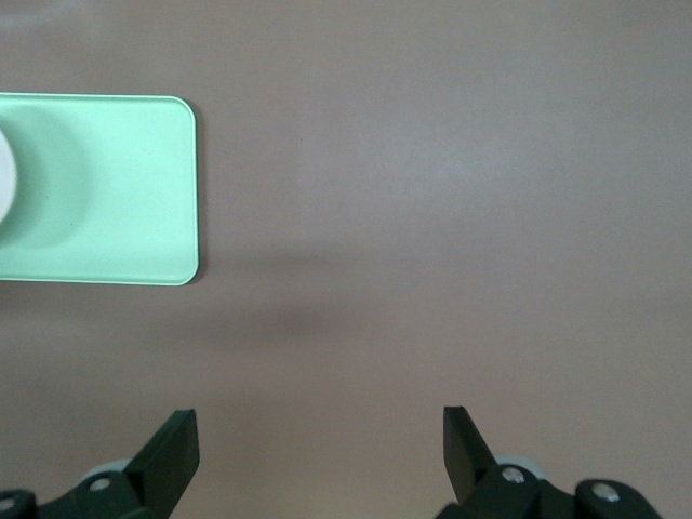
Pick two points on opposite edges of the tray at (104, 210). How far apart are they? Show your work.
Actual size ≈ 26.6 cm
Edges: (99, 95), (99, 281)
Size in pixels = 281 − 95 = 186 px
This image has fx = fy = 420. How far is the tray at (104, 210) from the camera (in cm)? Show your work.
Distance from the camera = focal length × actual size ÷ size in pixels = 420 × 26.6 ÷ 186 = 60.1 cm
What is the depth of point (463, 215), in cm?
59.1
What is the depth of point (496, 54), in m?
0.559
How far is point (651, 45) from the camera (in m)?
0.550
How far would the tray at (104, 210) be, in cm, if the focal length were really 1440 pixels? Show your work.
Distance from the camera = focal length × actual size ÷ size in pixels = 1440 × 26.6 ÷ 186 = 205.9 cm
